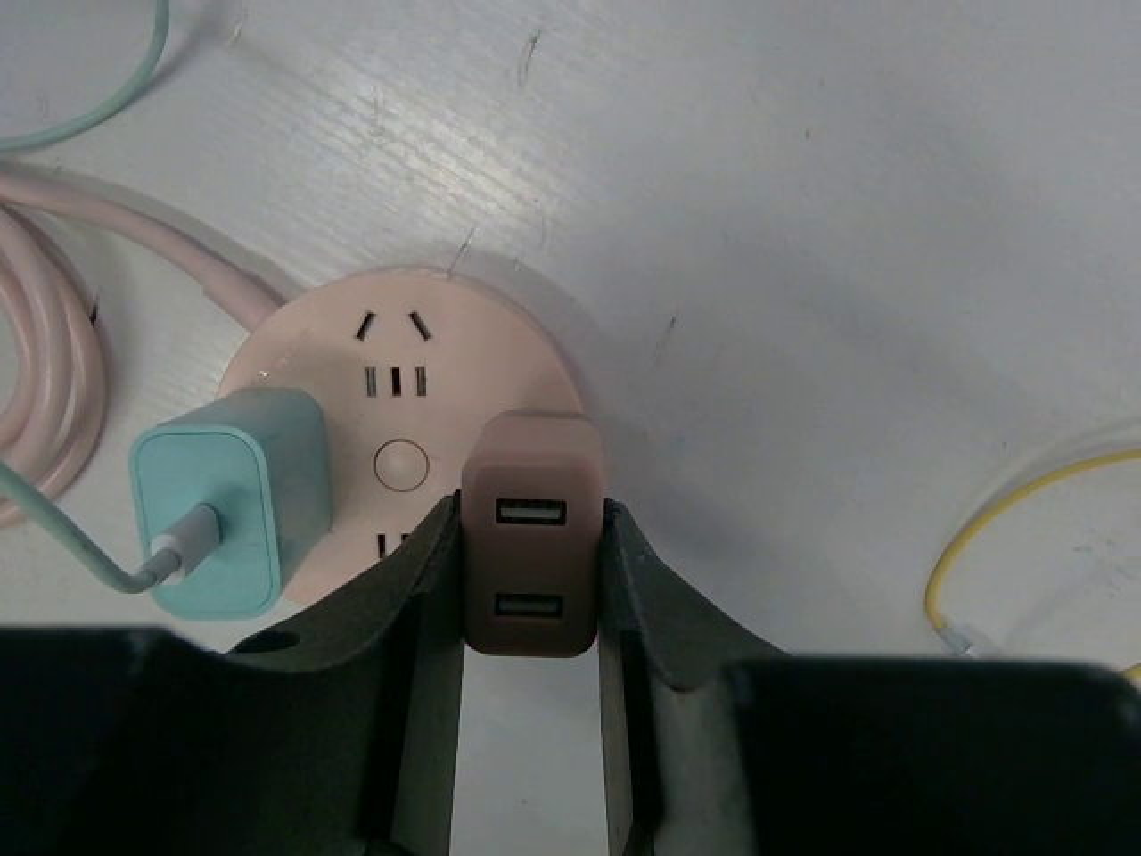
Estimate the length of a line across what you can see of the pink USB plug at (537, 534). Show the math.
Actual size ≈ 2.4 cm
Endpoints: (464, 534), (599, 534)
Size in pixels = 599 - 464 = 135 px
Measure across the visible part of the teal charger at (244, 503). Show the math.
Actual size ≈ 4.6 cm
Endpoints: (137, 515), (331, 494)
Size in pixels = √((331 - 137)² + (515 - 494)²) = 195 px
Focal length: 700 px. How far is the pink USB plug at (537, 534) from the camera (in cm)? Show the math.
Depth = focal length · actual size / size in pixels = 700 · 2.4 / 135 = 12.4 cm
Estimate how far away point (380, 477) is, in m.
0.186
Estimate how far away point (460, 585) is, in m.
0.095
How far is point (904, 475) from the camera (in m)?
0.224
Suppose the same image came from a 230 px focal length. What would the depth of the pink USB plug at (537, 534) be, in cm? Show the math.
Depth = focal length · actual size / size in pixels = 230 · 2.4 / 135 = 4.1 cm
